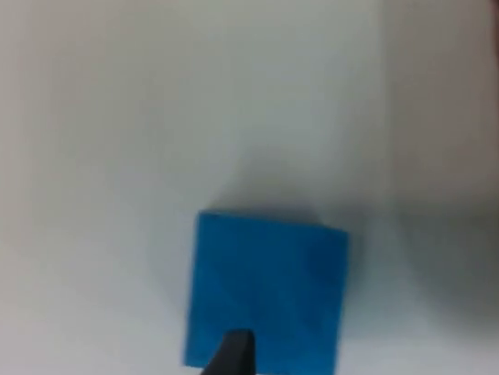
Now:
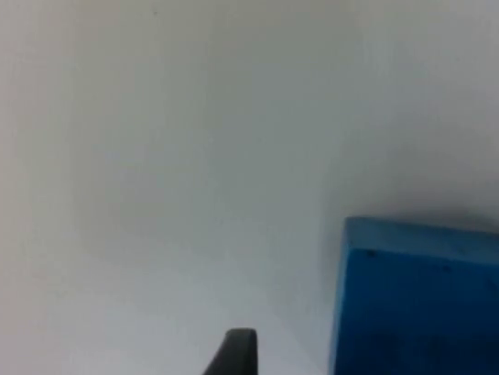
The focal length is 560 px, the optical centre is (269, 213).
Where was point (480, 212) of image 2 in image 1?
[298, 203]
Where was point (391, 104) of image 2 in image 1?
[240, 126]
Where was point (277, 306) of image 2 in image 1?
[155, 270]
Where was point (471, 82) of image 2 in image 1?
[292, 115]
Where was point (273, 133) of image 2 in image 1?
[155, 142]
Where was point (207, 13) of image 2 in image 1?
[109, 53]
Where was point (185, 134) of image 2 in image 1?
[88, 139]
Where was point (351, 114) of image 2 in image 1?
[212, 131]
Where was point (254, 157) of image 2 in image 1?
[141, 158]
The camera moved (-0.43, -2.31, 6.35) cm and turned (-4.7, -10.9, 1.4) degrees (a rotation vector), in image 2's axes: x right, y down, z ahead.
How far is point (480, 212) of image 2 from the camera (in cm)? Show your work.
Match in image 1: (298, 203)
Lens distortion: small
With the camera's turn undone = (298, 203) rotated by (4.7, 10.9, -1.4) degrees = (407, 154)
Shift in x = 407 - 480 = -73 px
Pixels from centre = 407 - 269 = 138 px
Depth = (focal length × move right - pixels from centre × move ahead) / shift = (560 × (-0.43) - 138 × 6.35) / (-73) = (-240.8 - 876.3) / (-73) = -1117.1 / (-73) = 15.3 cm
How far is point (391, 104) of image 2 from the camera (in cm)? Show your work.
Match in image 1: (240, 126)
Lens distortion: small
With the camera's turn undone = (240, 126) rotated by (4.7, 10.9, -1.4) degrees = (345, 77)
Shift in x = 345 - 391 = -46 px
Pixels from centre = 345 - 269 = 76 px
Depth = (focal length × move right - pixels from centre × move ahead) / shift = (560 × (-0.43) - 76 × 6.35) / (-46) = (-240.8 - 482.6) / (-46) = -723.4 / (-46) = 15.7 cm
